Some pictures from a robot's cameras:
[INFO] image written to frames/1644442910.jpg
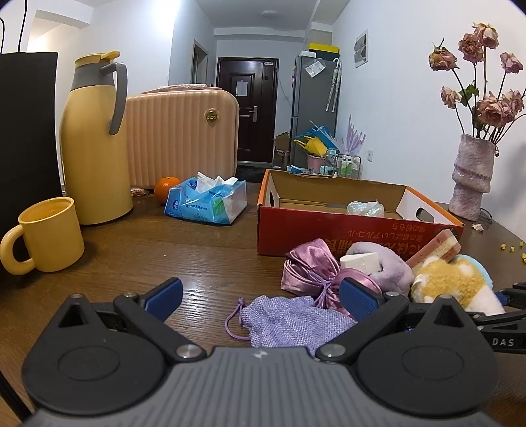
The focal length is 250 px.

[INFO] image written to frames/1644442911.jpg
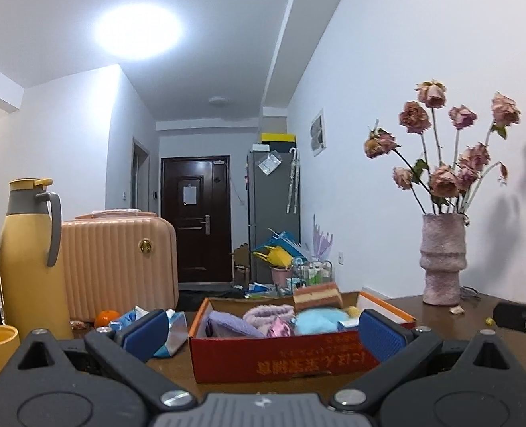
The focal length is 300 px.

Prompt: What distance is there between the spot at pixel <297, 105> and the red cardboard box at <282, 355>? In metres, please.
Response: 3.19

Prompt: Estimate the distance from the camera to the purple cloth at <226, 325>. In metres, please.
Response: 0.38

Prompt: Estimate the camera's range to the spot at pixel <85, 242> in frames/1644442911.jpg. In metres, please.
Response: 0.54

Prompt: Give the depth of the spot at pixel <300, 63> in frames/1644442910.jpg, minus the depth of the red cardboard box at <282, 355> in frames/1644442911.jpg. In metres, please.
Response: 2.16

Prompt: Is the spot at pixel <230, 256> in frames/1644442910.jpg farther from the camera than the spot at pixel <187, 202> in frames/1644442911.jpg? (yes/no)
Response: No.

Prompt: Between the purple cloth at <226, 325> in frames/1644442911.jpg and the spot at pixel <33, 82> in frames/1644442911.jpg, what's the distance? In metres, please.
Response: 3.72

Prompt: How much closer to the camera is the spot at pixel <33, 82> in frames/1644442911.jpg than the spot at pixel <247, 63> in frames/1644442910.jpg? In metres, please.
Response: 1.49

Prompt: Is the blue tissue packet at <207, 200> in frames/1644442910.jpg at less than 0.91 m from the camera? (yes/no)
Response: Yes.

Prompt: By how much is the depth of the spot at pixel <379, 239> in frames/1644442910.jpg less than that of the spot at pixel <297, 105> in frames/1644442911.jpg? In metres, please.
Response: 2.89

